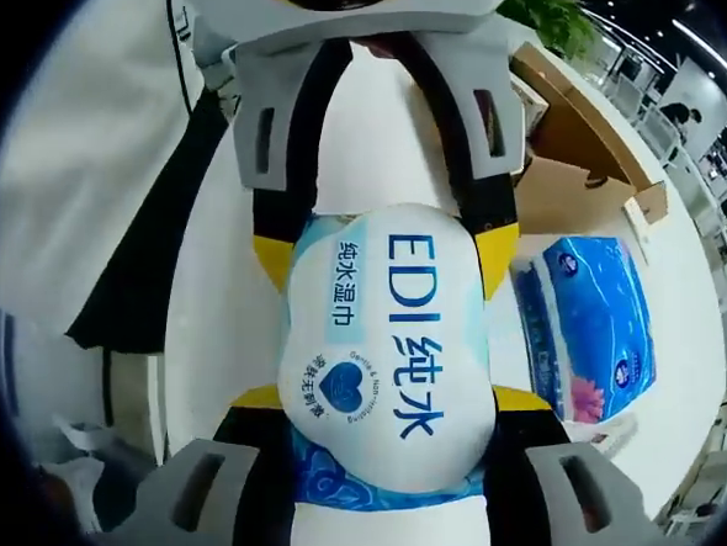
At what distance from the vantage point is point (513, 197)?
8.6 centimetres

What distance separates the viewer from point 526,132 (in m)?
0.26

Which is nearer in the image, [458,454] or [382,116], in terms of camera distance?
[458,454]

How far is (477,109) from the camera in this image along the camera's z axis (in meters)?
0.07

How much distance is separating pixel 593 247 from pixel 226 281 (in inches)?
11.04

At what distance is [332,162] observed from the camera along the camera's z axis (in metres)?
0.24

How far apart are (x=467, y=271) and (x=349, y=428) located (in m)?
0.07

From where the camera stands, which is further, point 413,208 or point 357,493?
point 413,208

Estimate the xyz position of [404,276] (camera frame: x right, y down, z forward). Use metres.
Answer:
(0.015, 0.001, 0.093)

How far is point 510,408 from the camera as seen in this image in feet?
0.23

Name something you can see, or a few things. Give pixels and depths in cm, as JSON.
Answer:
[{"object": "open brown box", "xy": [579, 144], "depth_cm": 18.7}, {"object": "tissue pack", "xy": [592, 323], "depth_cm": 11.7}]

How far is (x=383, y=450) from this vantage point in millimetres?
67

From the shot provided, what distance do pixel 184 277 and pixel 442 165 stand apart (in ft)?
0.88

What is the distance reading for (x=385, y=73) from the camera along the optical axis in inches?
13.10

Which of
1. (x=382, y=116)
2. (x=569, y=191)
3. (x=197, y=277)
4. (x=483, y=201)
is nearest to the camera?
(x=483, y=201)

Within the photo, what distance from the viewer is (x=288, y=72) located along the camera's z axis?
0.221 feet

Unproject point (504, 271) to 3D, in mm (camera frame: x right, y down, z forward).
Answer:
(63, -1, 105)

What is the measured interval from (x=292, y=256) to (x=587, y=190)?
0.710ft
